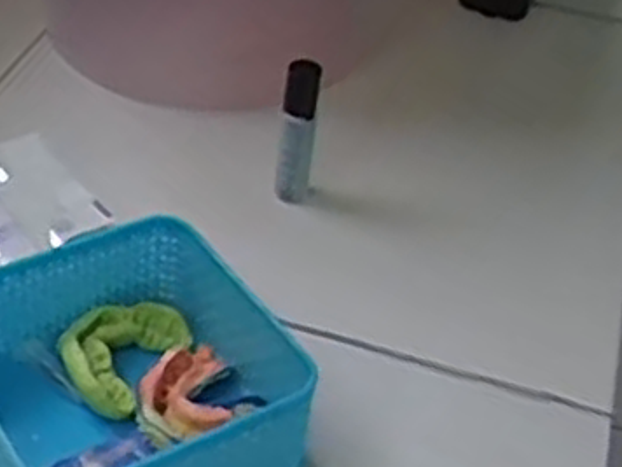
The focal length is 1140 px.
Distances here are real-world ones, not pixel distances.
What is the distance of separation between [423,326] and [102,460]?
10.76 inches

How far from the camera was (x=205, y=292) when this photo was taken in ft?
1.76

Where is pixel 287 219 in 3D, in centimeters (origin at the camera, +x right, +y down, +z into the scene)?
(-1.4, -0.8, 67.1)

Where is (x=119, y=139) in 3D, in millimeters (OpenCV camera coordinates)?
(-124, -61, 733)

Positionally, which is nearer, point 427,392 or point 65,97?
point 427,392

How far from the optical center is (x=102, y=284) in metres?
0.54

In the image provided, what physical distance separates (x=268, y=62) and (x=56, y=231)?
0.27 metres

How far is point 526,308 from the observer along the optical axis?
2.272 feet

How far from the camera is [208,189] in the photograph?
68.4cm

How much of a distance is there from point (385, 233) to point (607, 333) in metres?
0.14

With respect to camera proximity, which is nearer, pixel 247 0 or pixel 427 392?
pixel 427 392

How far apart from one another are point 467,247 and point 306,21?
22.0cm

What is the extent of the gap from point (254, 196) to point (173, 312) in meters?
0.14

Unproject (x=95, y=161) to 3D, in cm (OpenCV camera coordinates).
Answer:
(-14.1, -4.7, 74.0)

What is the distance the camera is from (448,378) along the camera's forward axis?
1.876 feet

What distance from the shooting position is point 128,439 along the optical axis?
49.4 centimetres

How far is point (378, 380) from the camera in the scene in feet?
1.89

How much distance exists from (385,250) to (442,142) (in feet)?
0.29

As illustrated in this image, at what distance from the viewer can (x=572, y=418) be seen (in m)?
0.56

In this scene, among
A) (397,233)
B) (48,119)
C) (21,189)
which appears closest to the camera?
(21,189)

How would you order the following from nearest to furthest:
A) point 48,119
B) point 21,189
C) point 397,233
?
point 21,189 < point 397,233 < point 48,119

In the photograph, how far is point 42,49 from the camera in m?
0.75

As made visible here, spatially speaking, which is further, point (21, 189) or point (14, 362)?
point (21, 189)
